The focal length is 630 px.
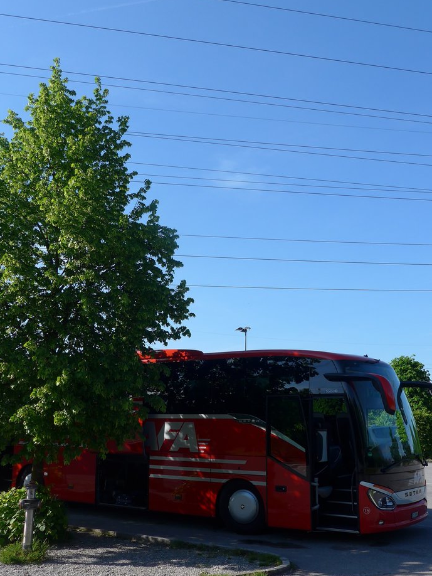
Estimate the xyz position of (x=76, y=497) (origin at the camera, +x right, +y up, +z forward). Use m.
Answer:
(-3.03, -4.54, 13.92)

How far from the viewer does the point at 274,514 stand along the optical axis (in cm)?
1134

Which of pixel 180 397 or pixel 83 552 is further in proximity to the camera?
pixel 180 397

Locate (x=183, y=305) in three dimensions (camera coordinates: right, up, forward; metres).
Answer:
(-0.58, -0.31, 11.39)

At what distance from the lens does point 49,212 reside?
10252 millimetres

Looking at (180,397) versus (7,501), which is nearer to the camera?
(7,501)

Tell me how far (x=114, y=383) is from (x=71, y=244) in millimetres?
2284

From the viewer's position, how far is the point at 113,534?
440 inches

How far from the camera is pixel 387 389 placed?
32.9ft

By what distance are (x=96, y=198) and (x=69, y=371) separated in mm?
2758

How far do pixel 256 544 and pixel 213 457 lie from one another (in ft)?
6.15

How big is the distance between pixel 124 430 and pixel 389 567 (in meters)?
4.58

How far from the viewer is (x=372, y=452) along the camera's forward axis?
10.7 meters

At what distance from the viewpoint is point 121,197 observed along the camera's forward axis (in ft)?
37.1

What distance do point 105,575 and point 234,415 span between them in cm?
423

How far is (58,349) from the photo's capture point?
1015 centimetres

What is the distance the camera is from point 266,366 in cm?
1190

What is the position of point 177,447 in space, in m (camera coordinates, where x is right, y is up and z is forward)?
(-0.76, -3.16, 12.70)

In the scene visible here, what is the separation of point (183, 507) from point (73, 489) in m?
2.87

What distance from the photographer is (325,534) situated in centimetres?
1192
